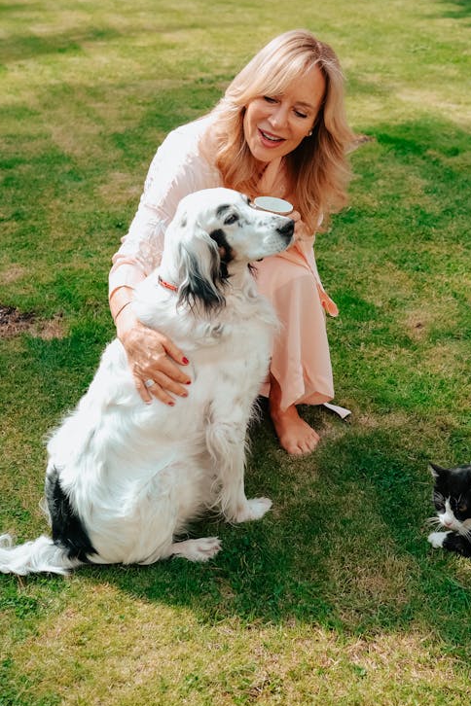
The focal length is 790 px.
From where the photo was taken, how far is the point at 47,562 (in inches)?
110

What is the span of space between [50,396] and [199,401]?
1257 mm

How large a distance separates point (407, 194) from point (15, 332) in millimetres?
2922

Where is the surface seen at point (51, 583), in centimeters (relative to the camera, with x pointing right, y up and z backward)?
(-65, -82, -276)

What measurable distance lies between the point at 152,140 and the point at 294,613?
16.0 feet

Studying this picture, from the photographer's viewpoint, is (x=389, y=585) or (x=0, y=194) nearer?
(x=389, y=585)

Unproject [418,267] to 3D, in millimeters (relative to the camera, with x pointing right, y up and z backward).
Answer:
(1088, 503, -4672)

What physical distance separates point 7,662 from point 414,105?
614 cm

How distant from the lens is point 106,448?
103 inches

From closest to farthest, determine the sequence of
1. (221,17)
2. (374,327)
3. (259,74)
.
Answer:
(259,74)
(374,327)
(221,17)

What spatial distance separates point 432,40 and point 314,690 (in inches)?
331

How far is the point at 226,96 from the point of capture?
322 cm

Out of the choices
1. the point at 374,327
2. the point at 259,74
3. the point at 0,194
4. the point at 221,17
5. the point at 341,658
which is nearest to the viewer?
the point at 341,658

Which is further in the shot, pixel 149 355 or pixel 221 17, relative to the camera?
pixel 221 17

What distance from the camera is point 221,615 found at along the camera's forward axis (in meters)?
2.63

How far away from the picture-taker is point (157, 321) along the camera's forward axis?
8.68ft

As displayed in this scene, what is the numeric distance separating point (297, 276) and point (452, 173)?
3076 mm

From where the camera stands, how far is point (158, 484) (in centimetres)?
265

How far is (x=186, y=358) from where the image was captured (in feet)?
8.71

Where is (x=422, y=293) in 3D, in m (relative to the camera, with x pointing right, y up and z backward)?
(1.05, 0.33, -4.42)

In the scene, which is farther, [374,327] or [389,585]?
[374,327]

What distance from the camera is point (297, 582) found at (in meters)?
2.74

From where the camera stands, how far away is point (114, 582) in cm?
277
